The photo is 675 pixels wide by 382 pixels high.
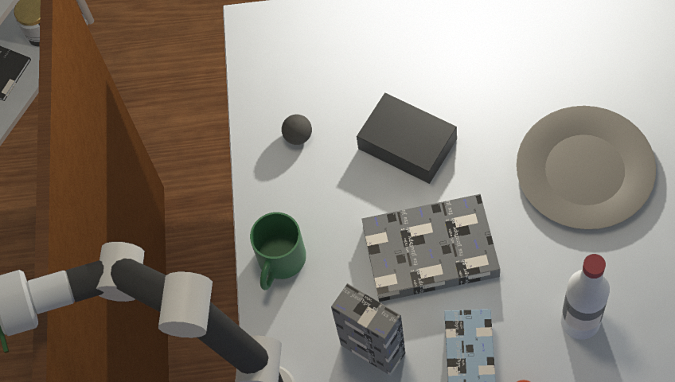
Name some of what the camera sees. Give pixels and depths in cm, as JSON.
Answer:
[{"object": "plate", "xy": [586, 167], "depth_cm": 209.7}, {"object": "book", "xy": [431, 247], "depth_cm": 202.9}]

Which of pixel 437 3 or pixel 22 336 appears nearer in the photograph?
pixel 437 3

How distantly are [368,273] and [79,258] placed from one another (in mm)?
465

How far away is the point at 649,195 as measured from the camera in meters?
2.071

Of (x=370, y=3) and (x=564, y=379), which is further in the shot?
(x=370, y=3)

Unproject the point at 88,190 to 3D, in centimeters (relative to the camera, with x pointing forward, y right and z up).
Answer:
(220.9, -42.1, 0.1)

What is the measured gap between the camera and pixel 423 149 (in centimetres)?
208.8

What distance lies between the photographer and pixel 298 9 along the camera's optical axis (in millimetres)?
2276

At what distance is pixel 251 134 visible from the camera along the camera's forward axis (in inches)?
85.76

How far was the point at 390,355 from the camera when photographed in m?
1.908

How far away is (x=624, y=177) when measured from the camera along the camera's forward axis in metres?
2.084

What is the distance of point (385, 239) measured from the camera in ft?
6.698

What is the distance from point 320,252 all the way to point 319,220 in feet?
0.187

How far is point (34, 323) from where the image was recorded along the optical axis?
5.832 ft

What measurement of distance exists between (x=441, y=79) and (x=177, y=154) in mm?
957

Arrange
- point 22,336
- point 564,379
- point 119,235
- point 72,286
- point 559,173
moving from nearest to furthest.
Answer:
point 72,286 → point 564,379 → point 559,173 → point 119,235 → point 22,336

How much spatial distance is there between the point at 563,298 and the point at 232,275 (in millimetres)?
1009

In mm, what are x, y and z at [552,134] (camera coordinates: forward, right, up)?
(2120, 348, 92)
